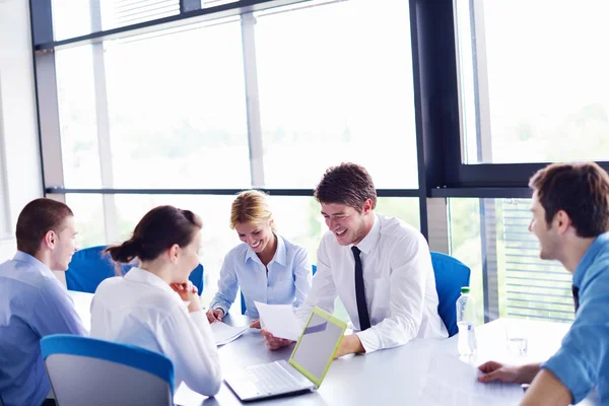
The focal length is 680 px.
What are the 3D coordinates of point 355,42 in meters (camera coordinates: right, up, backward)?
(0.31, 0.97, -4.09)

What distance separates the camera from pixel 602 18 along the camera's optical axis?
10.2 feet

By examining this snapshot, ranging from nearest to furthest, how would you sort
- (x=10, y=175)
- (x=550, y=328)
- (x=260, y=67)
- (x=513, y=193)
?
(x=550, y=328) → (x=513, y=193) → (x=260, y=67) → (x=10, y=175)

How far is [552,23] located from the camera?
3.27 meters

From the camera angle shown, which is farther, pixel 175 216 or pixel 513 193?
pixel 513 193

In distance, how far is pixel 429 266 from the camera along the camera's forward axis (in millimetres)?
2873

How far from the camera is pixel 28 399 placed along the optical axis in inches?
110

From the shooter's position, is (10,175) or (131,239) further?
(10,175)

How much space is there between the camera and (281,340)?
8.43ft

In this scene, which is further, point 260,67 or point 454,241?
point 260,67

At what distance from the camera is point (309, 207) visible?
448 cm

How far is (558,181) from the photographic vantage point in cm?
176

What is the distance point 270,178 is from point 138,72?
65.7 inches

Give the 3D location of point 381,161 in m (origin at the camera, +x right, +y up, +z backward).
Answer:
(0.46, 0.24, -4.04)

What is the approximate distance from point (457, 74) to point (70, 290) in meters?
2.61

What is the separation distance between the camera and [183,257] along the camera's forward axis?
2.30m

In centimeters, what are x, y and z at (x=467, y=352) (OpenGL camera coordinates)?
(56, -51, -233)

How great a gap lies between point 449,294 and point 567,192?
1.24m

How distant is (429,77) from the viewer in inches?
145

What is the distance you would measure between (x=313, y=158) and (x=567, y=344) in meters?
2.97

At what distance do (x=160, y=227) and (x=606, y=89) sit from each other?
2.14 m

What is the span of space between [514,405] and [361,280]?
1122mm

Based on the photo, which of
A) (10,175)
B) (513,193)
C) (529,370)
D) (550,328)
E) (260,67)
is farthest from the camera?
(10,175)
